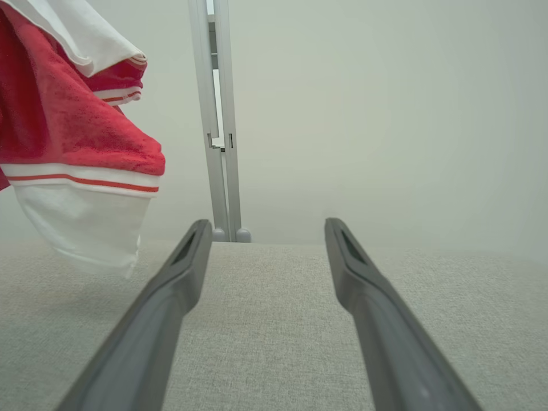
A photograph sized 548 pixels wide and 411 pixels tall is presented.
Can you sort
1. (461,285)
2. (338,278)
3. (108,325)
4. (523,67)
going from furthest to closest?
(523,67), (461,285), (108,325), (338,278)

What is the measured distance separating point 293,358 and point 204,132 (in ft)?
1.887

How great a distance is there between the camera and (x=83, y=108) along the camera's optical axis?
0.594 ft

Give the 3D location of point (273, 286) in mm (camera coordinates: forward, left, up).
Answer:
(348, 1, -101)

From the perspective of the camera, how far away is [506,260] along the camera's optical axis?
0.427 metres

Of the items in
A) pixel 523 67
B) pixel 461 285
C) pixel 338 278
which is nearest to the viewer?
pixel 338 278

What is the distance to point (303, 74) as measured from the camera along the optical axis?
632 millimetres

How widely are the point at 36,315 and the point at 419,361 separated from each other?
390 millimetres

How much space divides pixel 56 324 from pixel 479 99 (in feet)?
2.762

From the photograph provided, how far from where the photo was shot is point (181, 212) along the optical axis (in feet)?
2.560

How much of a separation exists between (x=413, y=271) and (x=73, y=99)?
0.413m

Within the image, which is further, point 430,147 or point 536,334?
point 430,147

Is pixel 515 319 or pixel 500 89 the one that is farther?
pixel 500 89

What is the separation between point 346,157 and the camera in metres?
0.693

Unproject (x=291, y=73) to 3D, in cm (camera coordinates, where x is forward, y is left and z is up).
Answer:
(63.4, -3.9, 29.5)

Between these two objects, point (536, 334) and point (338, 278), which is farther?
point (536, 334)

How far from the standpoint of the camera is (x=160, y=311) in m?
0.069

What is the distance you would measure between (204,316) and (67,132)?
8.48 inches

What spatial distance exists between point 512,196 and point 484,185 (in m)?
0.077

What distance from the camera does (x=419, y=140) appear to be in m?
0.666

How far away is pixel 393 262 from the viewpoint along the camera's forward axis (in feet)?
1.341

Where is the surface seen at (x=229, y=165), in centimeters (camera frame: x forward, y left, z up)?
(72.1, 11.6, 10.3)

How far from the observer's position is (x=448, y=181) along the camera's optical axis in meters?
0.697
